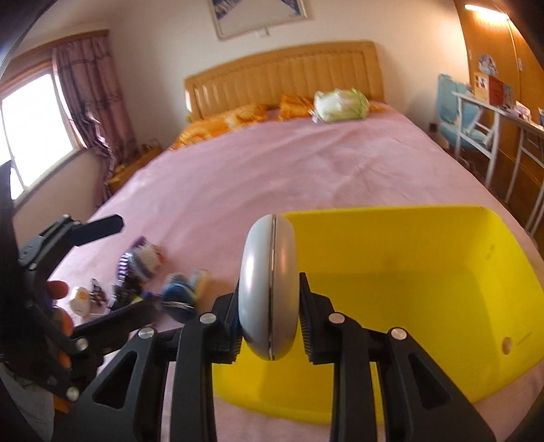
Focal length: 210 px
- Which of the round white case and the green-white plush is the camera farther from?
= green-white plush
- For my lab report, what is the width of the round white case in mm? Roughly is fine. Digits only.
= 25
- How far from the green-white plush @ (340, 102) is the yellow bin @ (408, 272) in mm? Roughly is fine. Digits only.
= 1015
